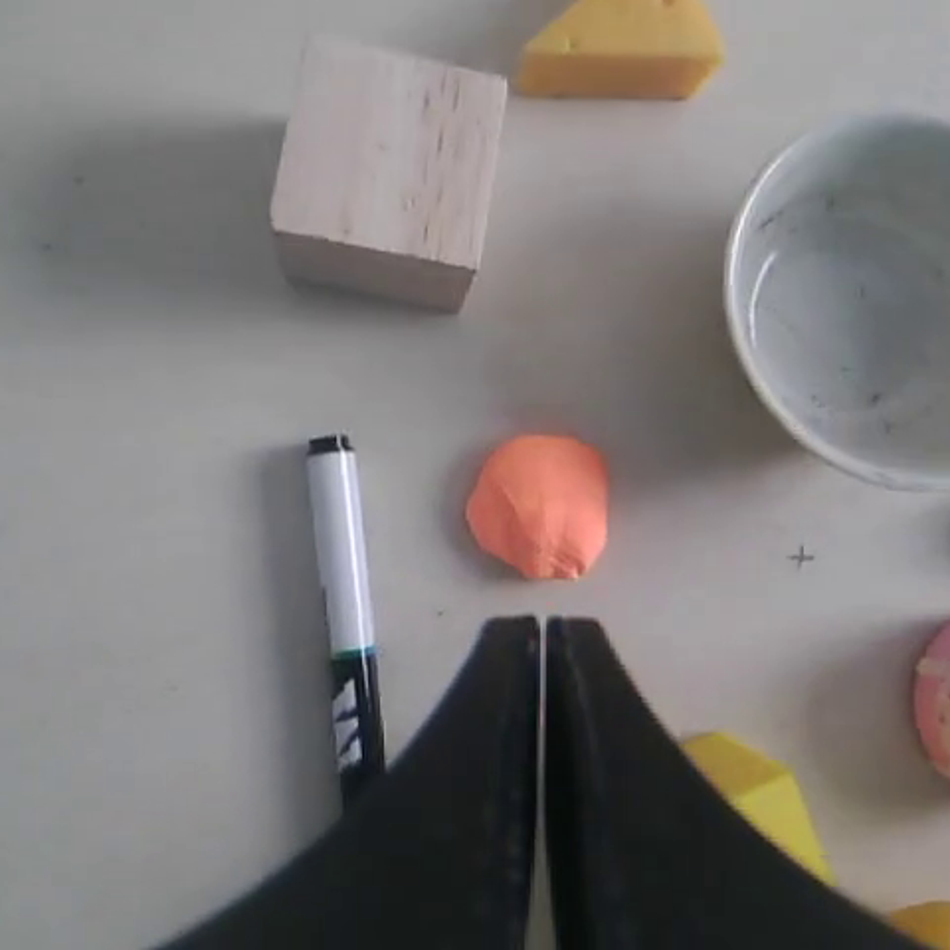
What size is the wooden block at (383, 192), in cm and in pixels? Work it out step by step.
Actual size ≈ 7.3 cm
Opposite edges: (364, 289), (411, 58)
Size in the image = √((411 − 364)² + (289 − 58)²) = 236 px
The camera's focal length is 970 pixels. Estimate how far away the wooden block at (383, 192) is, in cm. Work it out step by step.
Distance = focal length × actual size ÷ size in the image = 970 × 7.3 ÷ 236 = 30.0 cm
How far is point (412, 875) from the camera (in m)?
0.066
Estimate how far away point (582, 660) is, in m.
0.102
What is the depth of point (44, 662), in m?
0.306
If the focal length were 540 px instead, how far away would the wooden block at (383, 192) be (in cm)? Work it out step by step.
Distance = focal length × actual size ÷ size in the image = 540 × 7.3 ÷ 236 = 16.7 cm
